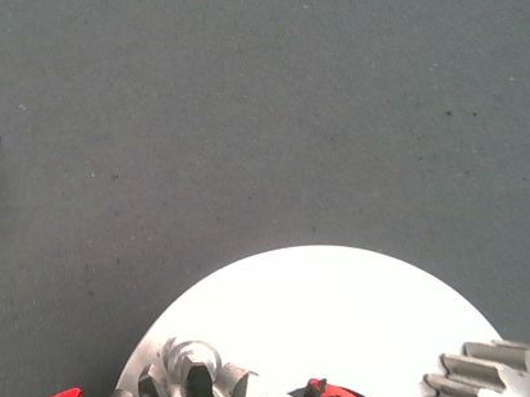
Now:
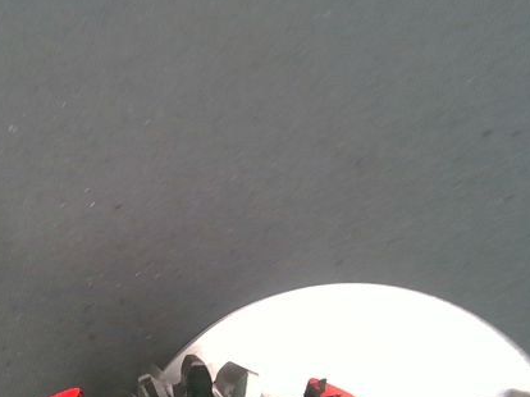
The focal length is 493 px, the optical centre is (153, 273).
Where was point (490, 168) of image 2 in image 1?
[453, 145]
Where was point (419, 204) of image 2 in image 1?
[387, 177]
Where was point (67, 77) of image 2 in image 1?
[71, 61]
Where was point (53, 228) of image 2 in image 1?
[57, 196]
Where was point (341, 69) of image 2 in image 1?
[317, 56]
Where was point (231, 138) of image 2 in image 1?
[217, 117]
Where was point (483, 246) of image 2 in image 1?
[445, 215]
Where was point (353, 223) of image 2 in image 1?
[327, 193]
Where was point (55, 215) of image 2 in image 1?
[59, 184]
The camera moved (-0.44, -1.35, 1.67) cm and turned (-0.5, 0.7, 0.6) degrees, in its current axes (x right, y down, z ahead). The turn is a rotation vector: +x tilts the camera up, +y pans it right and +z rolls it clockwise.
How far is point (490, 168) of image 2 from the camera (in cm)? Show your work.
In image 1: (453, 145)
Lens distortion: small
Corrected for the turn = (453, 145) rotated by (0.5, -0.7, -0.6) degrees = (444, 138)
Disparity in x = 444 - 490 = -46 px
Pixels from centre = 444 - 153 = 291 px
Depth = (focal length * move right - pixels from centre * move ahead) / disparity = (493 * (-0.44) - 291 * 1.67) / (-46) = (-216.92 - 485.97) / (-46) = -702.89 / (-46) = 15.3 cm
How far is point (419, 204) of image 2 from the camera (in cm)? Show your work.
In image 1: (387, 177)
Lens distortion: small
Corrected for the turn = (387, 177) rotated by (0.5, -0.7, -0.6) degrees = (379, 171)
Disparity in x = 379 - 419 = -40 px
Pixels from centre = 379 - 153 = 226 px
Depth = (focal length * move right - pixels from centre * move ahead) / disparity = (493 * (-0.44) - 226 * 1.67) / (-40) = (-216.92 - 377.42) / (-40) = -594.34 / (-40) = 14.9 cm
